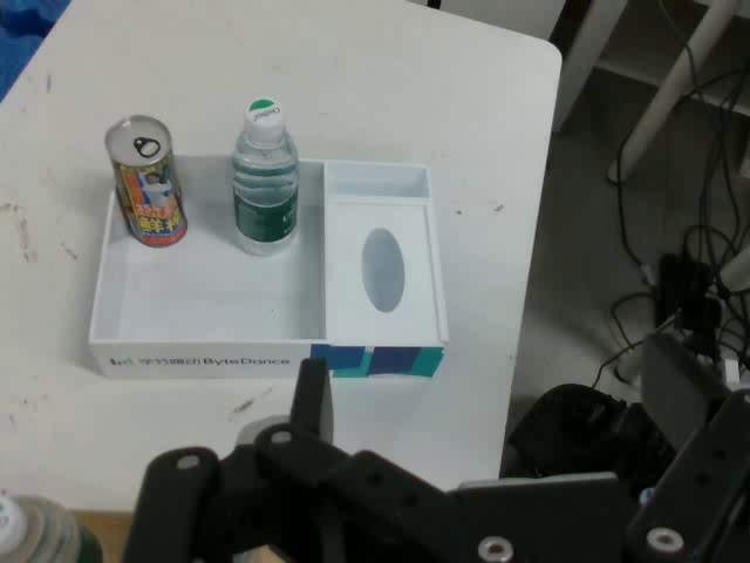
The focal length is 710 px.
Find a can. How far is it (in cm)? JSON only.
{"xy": [138, 141], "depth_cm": 58.3}
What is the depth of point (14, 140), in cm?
72.5
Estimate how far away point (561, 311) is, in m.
1.54
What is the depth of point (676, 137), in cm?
186.9
